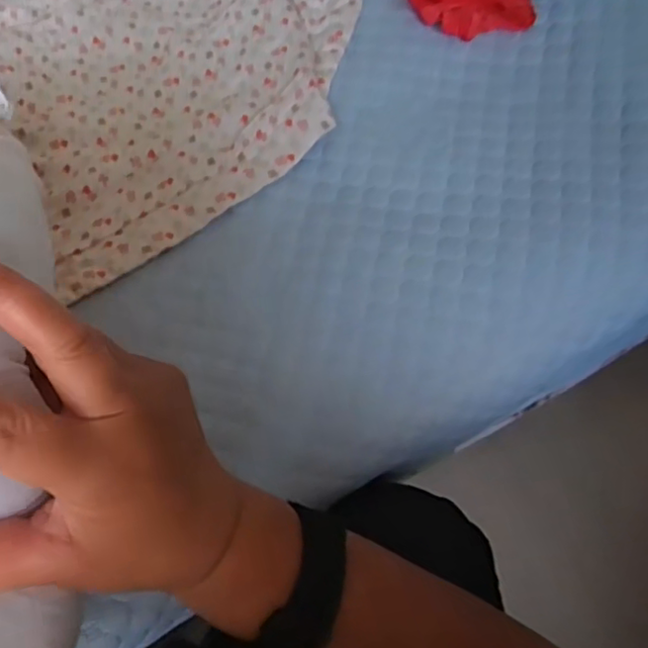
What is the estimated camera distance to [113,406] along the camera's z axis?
0.21 m

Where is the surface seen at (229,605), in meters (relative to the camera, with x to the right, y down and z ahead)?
(-0.040, 0.115, 0.262)

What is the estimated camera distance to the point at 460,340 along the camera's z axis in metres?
0.43

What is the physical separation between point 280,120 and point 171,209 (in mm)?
112

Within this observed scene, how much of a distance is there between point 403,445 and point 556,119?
0.931 feet

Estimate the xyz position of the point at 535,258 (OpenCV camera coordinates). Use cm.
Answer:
(14.0, -4.6, 45.4)

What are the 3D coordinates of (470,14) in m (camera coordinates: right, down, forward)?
(0.117, -0.255, 0.528)

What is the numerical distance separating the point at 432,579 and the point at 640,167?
33.1 cm

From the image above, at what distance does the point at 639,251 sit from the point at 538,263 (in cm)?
7.0

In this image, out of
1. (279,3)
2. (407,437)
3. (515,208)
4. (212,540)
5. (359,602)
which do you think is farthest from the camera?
(279,3)

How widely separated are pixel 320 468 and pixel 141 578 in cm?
17.8

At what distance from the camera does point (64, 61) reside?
1.710ft

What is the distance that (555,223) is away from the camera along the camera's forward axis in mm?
461

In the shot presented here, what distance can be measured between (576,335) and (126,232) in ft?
1.06

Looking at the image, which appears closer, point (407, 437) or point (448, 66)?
point (407, 437)

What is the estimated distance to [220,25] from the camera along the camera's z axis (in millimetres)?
538

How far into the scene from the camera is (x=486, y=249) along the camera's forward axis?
0.46 m

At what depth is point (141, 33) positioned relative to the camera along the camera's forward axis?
0.53 m

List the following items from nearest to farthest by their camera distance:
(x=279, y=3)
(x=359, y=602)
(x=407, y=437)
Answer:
1. (x=359, y=602)
2. (x=407, y=437)
3. (x=279, y=3)

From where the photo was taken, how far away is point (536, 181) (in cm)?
48.3

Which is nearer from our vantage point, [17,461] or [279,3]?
[17,461]

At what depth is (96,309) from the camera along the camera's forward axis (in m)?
0.42
